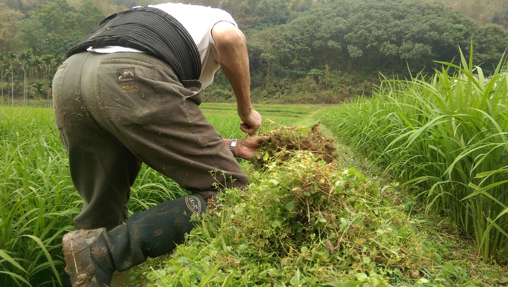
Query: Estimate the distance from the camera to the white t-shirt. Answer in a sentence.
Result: The white t-shirt has a depth from the camera of 47.0 inches.
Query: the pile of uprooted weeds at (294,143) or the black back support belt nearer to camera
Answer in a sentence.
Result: Comparing how far the pile of uprooted weeds at (294,143) and the black back support belt are from the camera, the nearer is the black back support belt.
